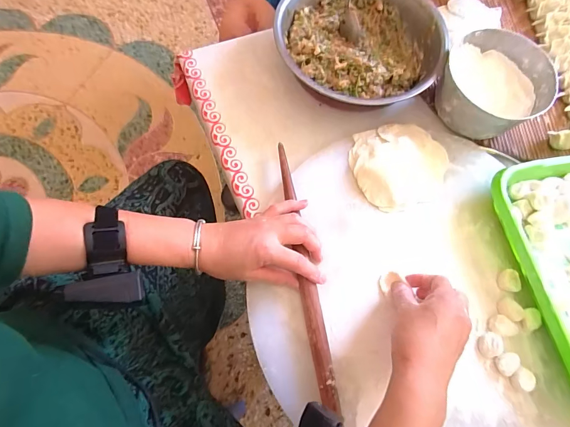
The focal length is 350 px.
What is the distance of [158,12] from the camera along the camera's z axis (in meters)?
1.387

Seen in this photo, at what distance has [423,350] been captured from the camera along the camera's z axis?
0.310 meters

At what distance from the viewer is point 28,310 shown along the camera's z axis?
0.426 m

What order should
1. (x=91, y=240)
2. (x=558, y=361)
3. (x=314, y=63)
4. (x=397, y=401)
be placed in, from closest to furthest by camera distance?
(x=397, y=401) → (x=91, y=240) → (x=558, y=361) → (x=314, y=63)

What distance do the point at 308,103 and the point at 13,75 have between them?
1.243 meters

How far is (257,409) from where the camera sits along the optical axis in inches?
36.62

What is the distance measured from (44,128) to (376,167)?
45.83 inches

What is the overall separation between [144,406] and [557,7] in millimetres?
860

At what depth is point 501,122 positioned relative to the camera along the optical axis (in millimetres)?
449

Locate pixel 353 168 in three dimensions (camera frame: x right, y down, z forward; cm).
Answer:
(9.2, -6.1, 47.3)

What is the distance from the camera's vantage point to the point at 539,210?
447 mm

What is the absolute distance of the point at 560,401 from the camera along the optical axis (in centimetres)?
39.1

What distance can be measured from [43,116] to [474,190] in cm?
131.0

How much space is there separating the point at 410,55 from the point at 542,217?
0.309 meters

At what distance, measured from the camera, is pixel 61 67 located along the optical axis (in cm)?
125.0

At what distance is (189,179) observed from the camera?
2.027ft

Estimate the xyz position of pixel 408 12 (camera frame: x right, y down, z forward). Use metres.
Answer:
(0.193, -0.314, 0.548)

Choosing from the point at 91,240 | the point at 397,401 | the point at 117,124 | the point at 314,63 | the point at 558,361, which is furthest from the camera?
the point at 117,124

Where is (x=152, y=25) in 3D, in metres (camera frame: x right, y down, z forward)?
(-0.521, -0.736, 1.373)

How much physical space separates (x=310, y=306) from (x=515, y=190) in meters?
0.317

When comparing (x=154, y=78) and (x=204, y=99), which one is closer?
(x=204, y=99)

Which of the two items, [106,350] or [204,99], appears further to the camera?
[204,99]

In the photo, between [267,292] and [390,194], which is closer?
[267,292]
